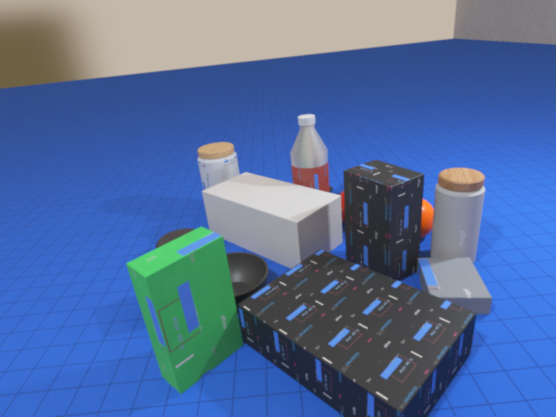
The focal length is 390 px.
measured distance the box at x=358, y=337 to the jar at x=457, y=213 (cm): 25
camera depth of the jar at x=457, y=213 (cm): 54
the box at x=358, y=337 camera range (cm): 40
